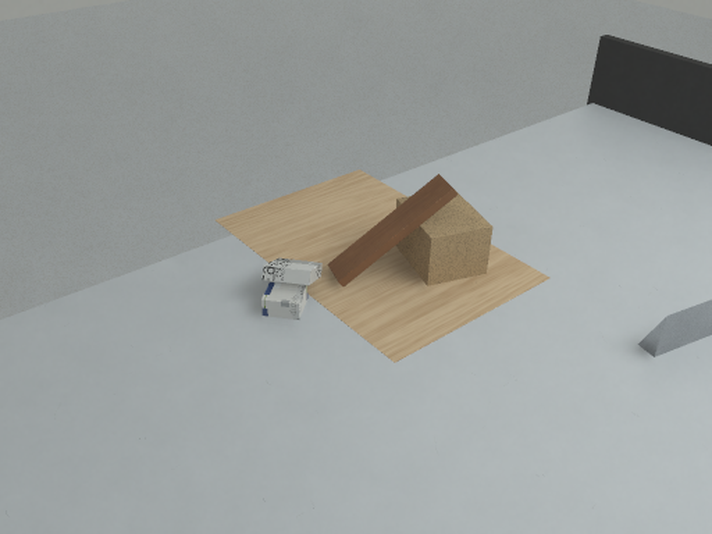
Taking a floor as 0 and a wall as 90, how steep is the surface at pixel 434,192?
~35 deg
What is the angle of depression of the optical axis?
~34 deg
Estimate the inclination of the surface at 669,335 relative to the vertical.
~0 deg
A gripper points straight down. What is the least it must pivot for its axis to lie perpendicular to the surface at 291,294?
~0 deg
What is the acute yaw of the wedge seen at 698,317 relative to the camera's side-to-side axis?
~27 deg
